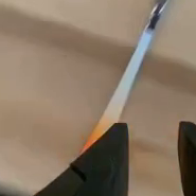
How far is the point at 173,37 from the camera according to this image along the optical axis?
16.1 cm

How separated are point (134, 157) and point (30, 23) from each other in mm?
87

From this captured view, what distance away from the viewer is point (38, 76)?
0.176m

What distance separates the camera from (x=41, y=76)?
0.575ft

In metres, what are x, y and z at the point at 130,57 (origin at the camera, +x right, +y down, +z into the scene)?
(0.016, -0.020, 0.166)

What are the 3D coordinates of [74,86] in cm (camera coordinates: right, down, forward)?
(-1.1, -0.6, 17.5)

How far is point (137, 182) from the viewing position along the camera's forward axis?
7.46 inches

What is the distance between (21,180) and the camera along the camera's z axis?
0.197 m

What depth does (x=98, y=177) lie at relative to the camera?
70mm

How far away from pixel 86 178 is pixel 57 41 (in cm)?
11.0

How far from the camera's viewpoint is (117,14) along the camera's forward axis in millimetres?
161

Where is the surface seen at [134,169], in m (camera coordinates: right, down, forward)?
(0.020, 0.038, 0.187)

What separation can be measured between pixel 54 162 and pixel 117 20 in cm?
8.4

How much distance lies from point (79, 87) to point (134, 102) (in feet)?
0.093

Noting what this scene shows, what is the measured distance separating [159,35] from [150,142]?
5.6 centimetres

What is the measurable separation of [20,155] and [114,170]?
128mm

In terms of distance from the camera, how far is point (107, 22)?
0.162m

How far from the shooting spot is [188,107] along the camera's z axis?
17.2 centimetres
